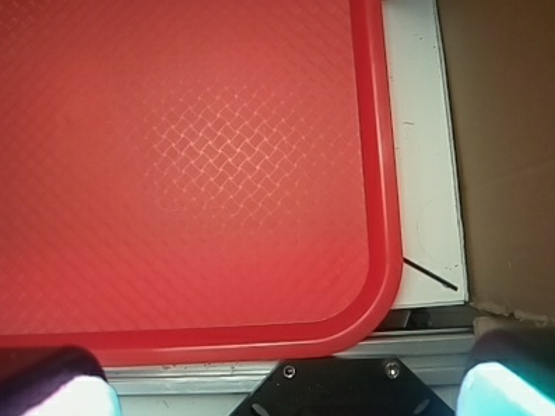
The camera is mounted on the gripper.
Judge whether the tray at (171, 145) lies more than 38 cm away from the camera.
no

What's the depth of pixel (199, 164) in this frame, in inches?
approx. 11.2 in

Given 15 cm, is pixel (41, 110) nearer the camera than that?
no

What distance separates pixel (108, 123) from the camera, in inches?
approx. 11.2 in

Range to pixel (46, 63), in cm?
approx. 28.9 cm

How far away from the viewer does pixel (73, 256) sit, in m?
approx. 0.278 m

